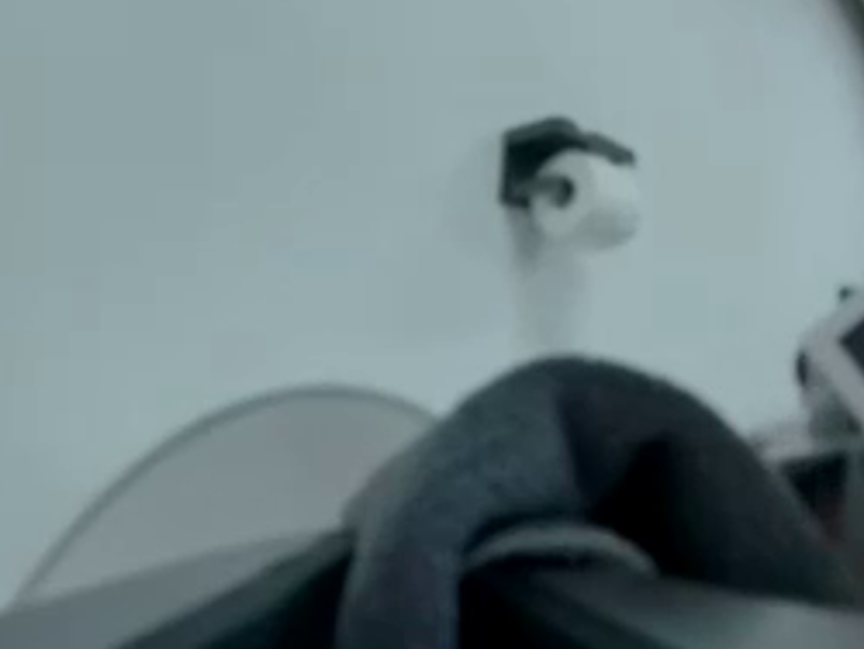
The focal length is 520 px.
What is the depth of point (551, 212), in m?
0.60
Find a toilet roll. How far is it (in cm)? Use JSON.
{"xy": [589, 198], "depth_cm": 56.1}
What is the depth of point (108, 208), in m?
0.42
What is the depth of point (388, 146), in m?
0.56
